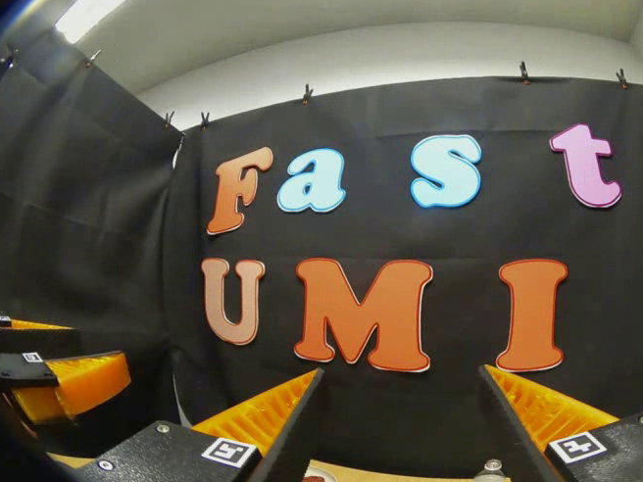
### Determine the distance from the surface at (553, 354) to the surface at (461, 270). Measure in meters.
0.332

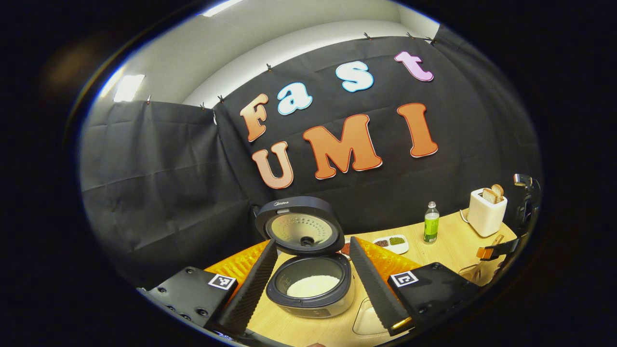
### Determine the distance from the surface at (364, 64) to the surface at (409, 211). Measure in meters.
0.935

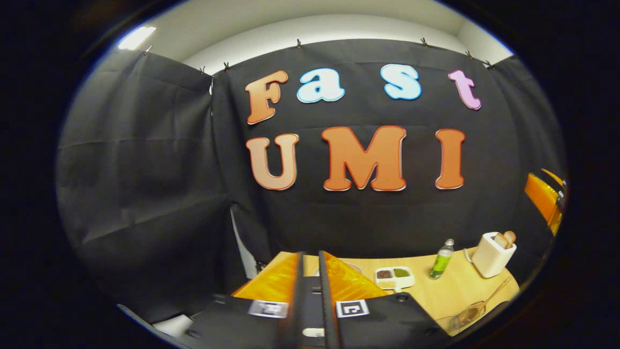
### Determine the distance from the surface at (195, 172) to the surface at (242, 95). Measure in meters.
0.587

